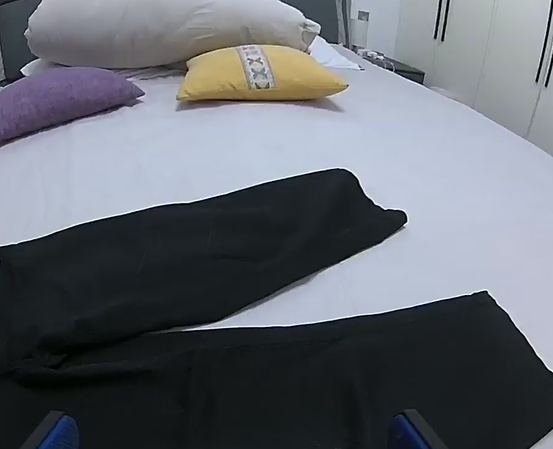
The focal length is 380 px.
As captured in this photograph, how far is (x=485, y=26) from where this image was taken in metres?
1.735

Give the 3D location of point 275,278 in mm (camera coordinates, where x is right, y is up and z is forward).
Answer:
(-1, -62, 436)

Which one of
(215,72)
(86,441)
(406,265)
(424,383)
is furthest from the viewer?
(215,72)

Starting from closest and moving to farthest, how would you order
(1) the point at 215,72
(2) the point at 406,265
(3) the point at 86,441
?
(3) the point at 86,441, (2) the point at 406,265, (1) the point at 215,72

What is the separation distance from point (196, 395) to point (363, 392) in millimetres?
155

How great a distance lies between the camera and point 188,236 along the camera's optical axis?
0.473 metres

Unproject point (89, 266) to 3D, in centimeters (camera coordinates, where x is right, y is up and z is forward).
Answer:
(-22.2, -4.4, 41.2)

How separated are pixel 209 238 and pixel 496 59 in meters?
2.113

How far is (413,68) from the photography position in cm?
214.0

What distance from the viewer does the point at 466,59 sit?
1928 mm

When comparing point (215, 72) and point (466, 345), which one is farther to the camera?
point (215, 72)

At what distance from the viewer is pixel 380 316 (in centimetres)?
40.4

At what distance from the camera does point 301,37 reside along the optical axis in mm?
1237

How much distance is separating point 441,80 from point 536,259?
2.000 m

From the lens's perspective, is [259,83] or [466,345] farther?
[259,83]

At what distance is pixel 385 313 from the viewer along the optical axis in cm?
40.8

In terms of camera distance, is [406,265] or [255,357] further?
[406,265]

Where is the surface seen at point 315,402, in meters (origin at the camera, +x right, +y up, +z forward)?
(0.038, -0.156, 0.311)

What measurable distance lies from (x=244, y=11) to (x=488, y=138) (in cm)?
86.5

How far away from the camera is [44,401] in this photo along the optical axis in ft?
0.897

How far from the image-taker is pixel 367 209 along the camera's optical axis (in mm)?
577

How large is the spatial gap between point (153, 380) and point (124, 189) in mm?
361

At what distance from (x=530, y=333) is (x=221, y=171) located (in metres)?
0.536
